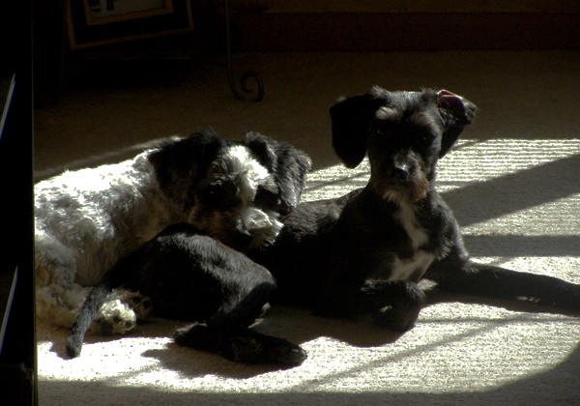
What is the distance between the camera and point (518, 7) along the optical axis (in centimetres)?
1202

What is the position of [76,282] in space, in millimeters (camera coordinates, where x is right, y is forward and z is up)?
(-667, 5945, -250)

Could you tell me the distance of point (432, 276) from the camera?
19.6ft

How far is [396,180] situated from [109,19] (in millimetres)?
5538

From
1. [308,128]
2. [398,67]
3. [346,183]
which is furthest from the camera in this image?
[398,67]

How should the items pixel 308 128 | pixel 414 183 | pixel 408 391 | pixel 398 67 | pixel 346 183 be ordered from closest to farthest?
1. pixel 408 391
2. pixel 414 183
3. pixel 346 183
4. pixel 308 128
5. pixel 398 67

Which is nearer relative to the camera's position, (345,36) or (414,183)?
(414,183)

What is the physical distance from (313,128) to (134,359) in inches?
171

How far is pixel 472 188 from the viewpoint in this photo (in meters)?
7.64

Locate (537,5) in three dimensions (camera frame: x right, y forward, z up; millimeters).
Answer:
(1563, 11977, 1246)

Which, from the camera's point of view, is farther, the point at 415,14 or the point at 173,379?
the point at 415,14

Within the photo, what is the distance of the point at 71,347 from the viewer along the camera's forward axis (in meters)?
5.00

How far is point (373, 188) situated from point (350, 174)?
2341 mm

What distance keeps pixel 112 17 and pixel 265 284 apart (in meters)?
5.38

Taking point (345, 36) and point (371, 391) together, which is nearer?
point (371, 391)

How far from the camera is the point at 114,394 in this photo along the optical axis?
4.54 meters

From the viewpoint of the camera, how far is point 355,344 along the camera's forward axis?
5.18 metres

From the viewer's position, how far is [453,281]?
592 centimetres

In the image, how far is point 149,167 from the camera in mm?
6242

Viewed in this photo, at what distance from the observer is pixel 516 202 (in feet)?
24.1

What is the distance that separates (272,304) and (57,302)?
709 mm

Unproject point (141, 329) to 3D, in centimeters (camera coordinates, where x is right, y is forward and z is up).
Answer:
(-43, 549, -36)

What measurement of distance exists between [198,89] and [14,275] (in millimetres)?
7517
